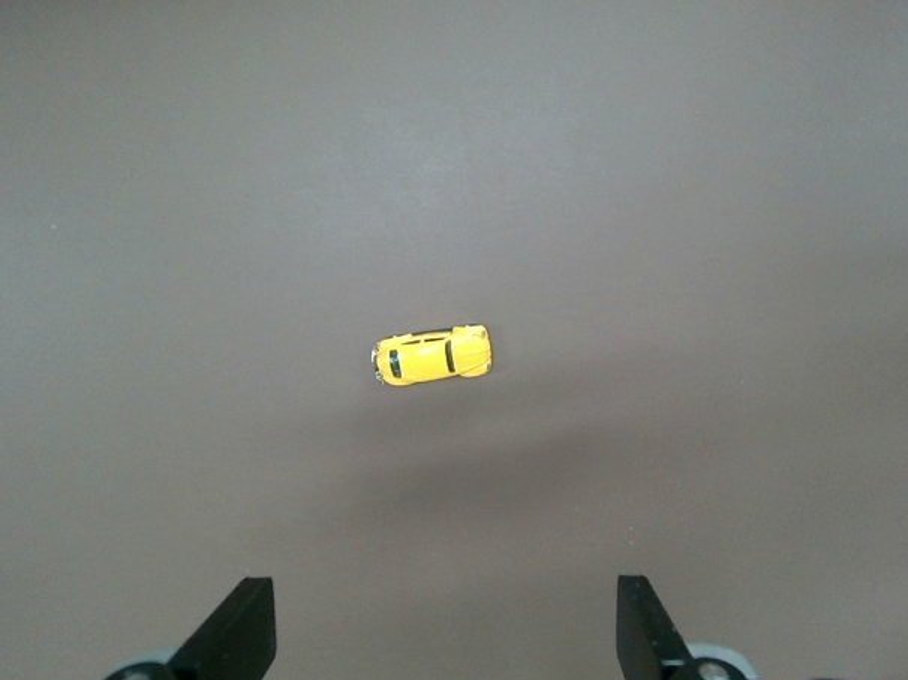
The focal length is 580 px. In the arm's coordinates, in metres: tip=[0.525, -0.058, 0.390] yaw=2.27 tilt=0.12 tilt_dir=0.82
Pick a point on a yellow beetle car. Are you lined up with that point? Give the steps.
Yellow beetle car: pixel (414, 358)
Where the gripper would land: (466, 351)
Offset right in the picture ≈ -0.046 m
Offset up in the picture ≈ -0.004 m
Picture right, in the arm's axes = (cos(yaw), sin(yaw)) = (cos(2.27), sin(2.27)) = (-0.644, 0.765)
Picture up, in the arm's axes = (-sin(yaw), cos(yaw)) = (-0.765, -0.644)
Move = offset right × picture right + offset up × picture up = -0.046 × (-0.644, 0.765) + (-0.004) × (-0.765, -0.644) = (0.033, -0.033) m
New position = tip + move = (0.525, -0.058) + (0.033, -0.033) = (0.558, -0.091) m
Distance to move = √(0.033² + (-0.033)²) = 0.047 m
Lined up (within 0.02 m)? 0.047 ≥ 0.02, so no
